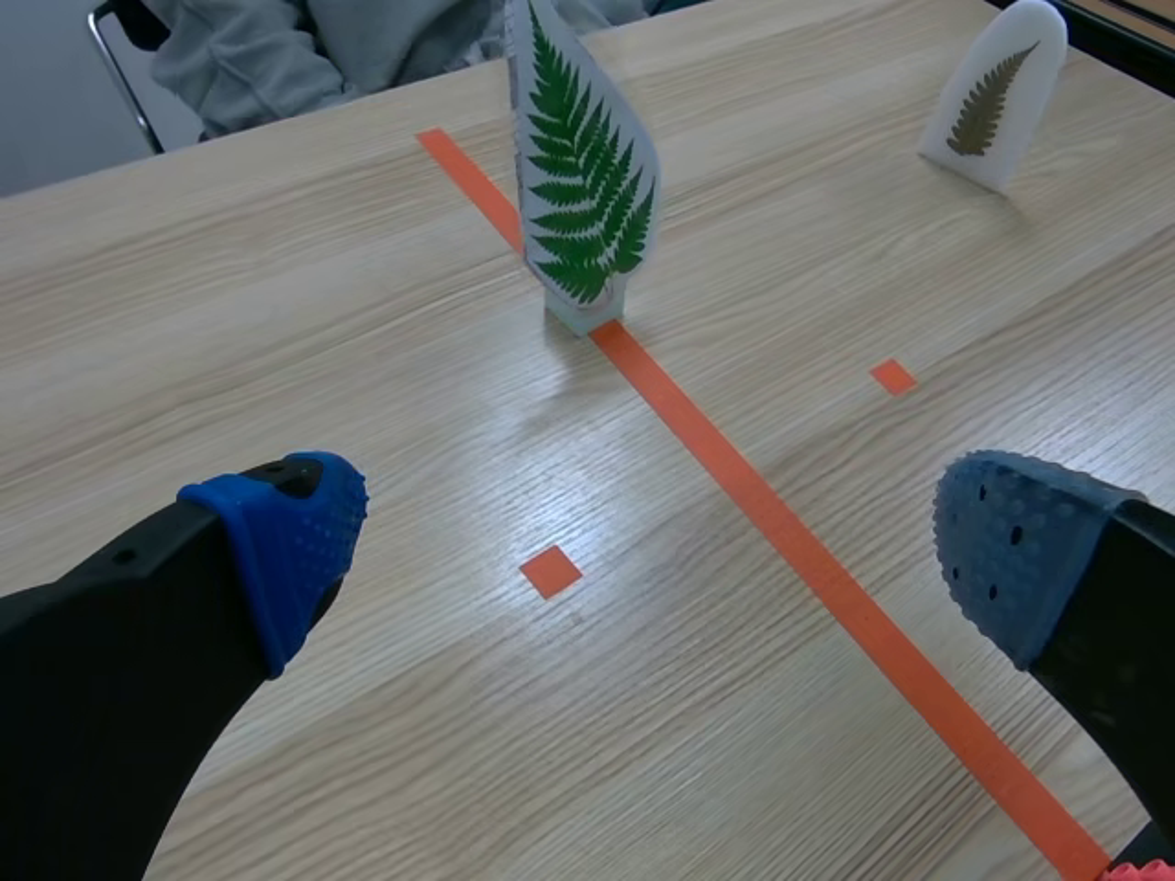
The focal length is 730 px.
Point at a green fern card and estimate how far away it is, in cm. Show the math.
Pixel: (581, 177)
Opposite edges: (517, 170), (656, 157)
Size in pixels = √((656 - 517)² + (170 - 157)²) = 140 px
Actual size ≈ 5.8 cm
Depth = focal length × actual size / size in pixels = 730 × 5.8 / 140 = 30.2 cm
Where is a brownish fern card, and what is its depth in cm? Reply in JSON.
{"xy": [990, 94], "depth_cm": 41.8}
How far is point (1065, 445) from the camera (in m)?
0.347
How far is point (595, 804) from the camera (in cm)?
25.5
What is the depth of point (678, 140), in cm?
46.9
